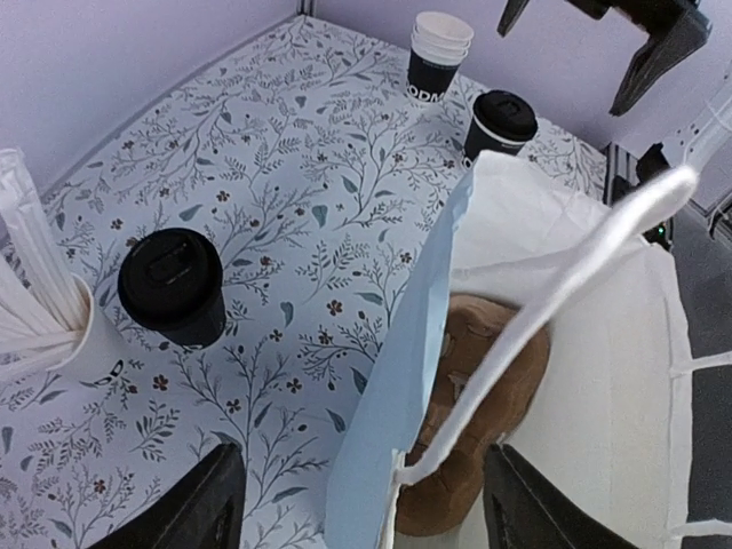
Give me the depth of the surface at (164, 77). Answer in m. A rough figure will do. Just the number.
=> 0.54
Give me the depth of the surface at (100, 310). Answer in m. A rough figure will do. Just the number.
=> 0.28
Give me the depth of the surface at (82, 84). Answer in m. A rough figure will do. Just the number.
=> 0.41
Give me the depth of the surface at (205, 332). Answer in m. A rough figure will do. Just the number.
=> 0.31
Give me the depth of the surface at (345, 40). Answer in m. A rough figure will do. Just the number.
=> 0.68
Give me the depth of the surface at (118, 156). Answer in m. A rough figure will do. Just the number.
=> 0.47
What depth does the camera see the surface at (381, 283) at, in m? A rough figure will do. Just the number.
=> 0.43
